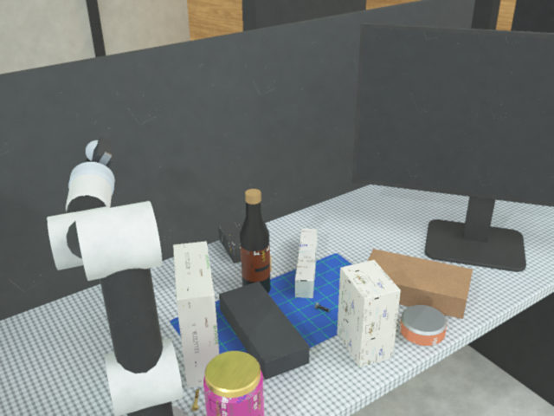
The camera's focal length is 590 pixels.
**Question:** Looking at this photo, what's the depth of the box near (427, 282), in cm? Roughly is fine.
**Answer:** 118 cm

**Question:** The box near (427, 282) and the can near (423, 325): distance, in cm? Roughly is fine.
**Answer:** 11 cm

**Question:** What depth would a depth sensor at the camera report for the point at (479, 223), in cm? Roughly is fine.
**Answer:** 136 cm

**Question:** Tell me if the jar near (234, 386) is farther away than the can near (423, 325).
**Answer:** no

**Question:** Determine whether the point at (463, 255) or the bottle near (254, 243) is closer to the camera.
**Answer:** the bottle near (254, 243)

**Question:** Which is more close to camera, the point at (147, 384) or the point at (484, 256)?
**Answer:** the point at (147, 384)

